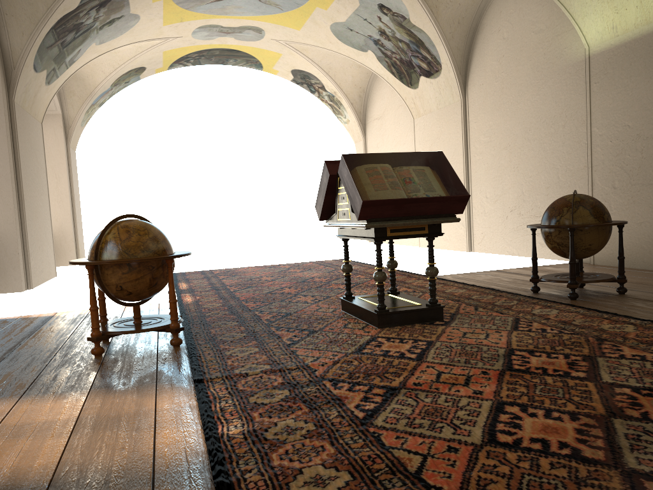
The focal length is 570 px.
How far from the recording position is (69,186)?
1989 cm

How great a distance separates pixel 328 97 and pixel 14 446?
2116 cm

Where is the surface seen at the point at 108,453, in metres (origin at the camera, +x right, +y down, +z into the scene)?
(-1.28, 1.16, 3.31)

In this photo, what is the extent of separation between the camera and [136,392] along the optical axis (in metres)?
4.50

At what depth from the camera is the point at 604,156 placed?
422 inches

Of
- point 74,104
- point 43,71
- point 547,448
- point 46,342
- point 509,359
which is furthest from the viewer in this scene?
point 74,104

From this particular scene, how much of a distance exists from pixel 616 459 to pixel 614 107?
9.27 m

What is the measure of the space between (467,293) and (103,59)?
15578 millimetres

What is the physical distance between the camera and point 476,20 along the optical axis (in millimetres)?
14509

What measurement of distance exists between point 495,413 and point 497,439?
0.40 m

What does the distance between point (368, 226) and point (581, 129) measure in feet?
24.6

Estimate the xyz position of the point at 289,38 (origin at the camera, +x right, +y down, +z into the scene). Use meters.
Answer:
(-1.23, -7.32, 19.02)

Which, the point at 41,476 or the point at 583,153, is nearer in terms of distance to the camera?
the point at 41,476

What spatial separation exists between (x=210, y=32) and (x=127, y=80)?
428cm

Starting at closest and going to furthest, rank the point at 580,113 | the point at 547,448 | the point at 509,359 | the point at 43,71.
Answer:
the point at 547,448 < the point at 509,359 < the point at 580,113 < the point at 43,71

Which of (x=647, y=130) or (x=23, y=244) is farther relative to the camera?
(x=23, y=244)

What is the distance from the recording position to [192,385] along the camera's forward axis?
460 centimetres

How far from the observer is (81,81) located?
62.5 ft

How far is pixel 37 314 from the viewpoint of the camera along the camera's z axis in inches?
349

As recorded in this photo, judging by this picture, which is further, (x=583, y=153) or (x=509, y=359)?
(x=583, y=153)

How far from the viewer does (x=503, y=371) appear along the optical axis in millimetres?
4377

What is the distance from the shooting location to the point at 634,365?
435cm

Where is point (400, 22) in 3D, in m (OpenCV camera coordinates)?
(1.98, -6.29, 15.19)
